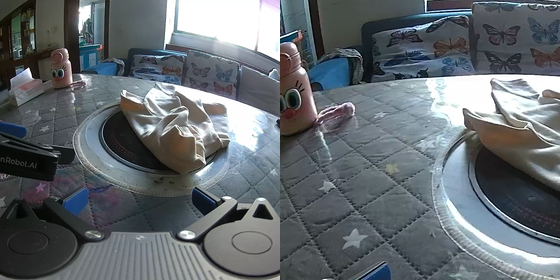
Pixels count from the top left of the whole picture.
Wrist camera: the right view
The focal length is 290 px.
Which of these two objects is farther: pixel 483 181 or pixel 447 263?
pixel 483 181

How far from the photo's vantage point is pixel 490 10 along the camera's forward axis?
5.368 ft

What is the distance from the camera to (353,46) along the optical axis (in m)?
1.897

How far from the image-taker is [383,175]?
0.326 m

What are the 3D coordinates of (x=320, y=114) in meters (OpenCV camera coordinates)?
(-0.179, -0.050, 0.507)

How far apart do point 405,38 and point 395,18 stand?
0.734ft

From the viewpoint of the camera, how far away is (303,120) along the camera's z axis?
0.471m

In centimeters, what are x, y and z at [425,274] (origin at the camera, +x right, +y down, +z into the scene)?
(0.2, 10.0, 20.4)

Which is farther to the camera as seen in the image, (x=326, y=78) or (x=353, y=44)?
(x=353, y=44)

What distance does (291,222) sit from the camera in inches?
11.05

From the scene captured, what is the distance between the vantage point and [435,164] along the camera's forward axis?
332 millimetres

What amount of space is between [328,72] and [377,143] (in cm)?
118.7

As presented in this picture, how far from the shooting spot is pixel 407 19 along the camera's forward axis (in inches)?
71.36

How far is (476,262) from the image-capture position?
20.6 cm

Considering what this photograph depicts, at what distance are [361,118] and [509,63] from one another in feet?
4.541

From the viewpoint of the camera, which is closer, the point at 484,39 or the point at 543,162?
the point at 543,162

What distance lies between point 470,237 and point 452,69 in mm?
1465
